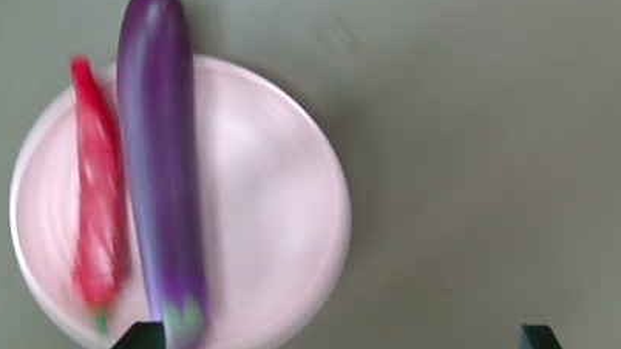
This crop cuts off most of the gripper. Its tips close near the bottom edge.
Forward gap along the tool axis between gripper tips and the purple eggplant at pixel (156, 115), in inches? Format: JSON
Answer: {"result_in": 6.7}
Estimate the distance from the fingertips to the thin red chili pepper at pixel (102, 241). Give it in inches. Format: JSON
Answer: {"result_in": 10.0}
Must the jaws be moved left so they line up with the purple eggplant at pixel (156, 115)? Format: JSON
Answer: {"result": true}
